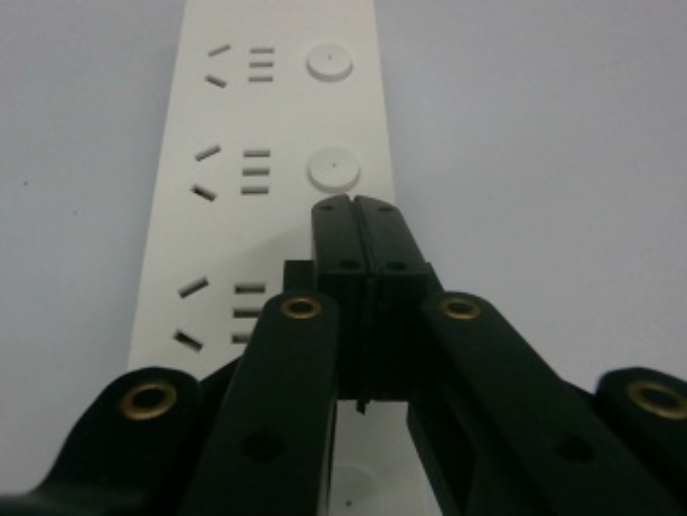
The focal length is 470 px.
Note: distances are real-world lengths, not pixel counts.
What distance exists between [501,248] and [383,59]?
0.325 ft

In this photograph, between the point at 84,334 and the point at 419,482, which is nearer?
the point at 419,482

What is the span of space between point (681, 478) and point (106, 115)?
199 millimetres

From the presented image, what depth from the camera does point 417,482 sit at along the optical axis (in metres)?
0.086

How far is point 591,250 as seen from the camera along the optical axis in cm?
16.4

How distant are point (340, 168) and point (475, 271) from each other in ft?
0.199

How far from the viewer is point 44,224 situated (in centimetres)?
15.7

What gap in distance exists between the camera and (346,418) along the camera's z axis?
0.089 m

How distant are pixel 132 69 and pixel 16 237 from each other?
0.083 meters

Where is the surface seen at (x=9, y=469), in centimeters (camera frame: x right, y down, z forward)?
(-9.3, 5.9, 12.3)

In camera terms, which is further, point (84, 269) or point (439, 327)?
point (84, 269)

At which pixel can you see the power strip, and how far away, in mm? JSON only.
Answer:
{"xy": [282, 119], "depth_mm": 141}

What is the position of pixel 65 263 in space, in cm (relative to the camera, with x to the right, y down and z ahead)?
(-9.4, 0.2, 15.1)

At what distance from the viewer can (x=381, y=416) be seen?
3.55 inches

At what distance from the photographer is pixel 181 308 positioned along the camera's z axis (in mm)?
113

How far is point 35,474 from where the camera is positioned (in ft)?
0.404

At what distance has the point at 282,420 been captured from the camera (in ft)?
0.179

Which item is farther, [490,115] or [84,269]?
[490,115]
